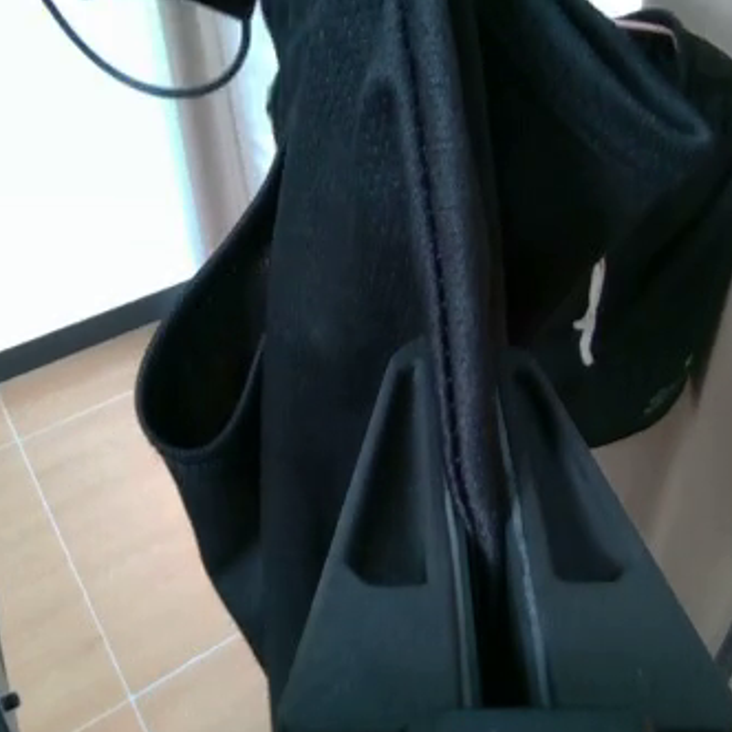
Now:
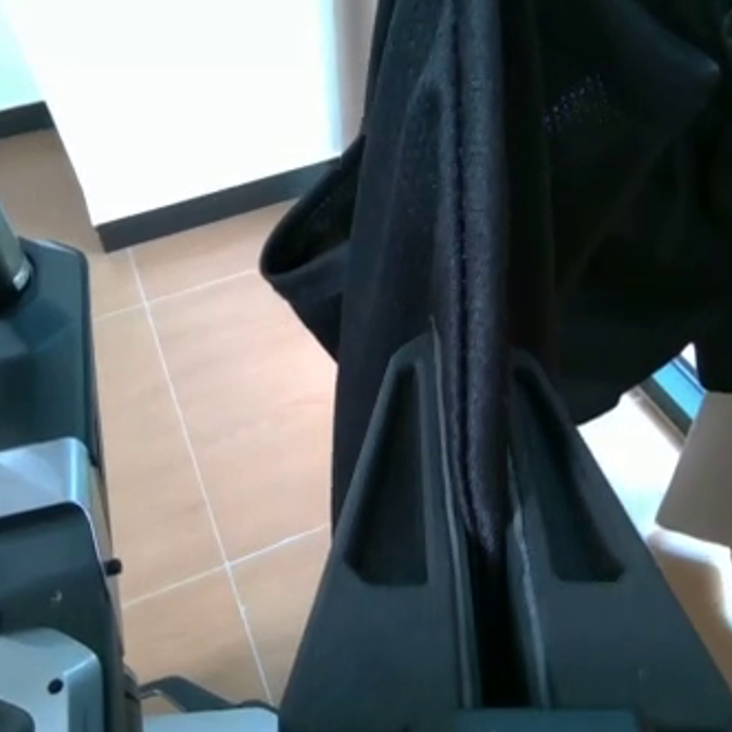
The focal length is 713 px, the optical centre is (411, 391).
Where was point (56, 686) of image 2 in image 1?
out of view
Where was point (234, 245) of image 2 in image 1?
[105, 372]
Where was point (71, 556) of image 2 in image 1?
out of view
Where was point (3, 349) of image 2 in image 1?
out of view
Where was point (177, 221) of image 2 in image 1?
[44, 354]
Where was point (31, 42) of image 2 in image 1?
out of view
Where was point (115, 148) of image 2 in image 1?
out of view
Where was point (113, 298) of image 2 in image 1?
out of view
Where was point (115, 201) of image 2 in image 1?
out of view
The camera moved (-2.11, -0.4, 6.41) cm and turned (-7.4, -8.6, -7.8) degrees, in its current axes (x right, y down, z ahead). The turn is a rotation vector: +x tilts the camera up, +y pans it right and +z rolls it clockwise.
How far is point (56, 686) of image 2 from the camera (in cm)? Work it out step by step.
Match in image 1: out of view, so can't triangulate
Depth by eye ≈ 35.1 cm
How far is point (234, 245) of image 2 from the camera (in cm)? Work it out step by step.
Match in image 1: (105, 372)
Lens distortion: small
With the camera's turn undone = (105, 372) rotated by (7.4, 8.6, 7.8) degrees = (232, 249)
Shift in y = 249 − 245 = 4 px, too small to triangulate
Depth by eye ≈ 195.9 cm
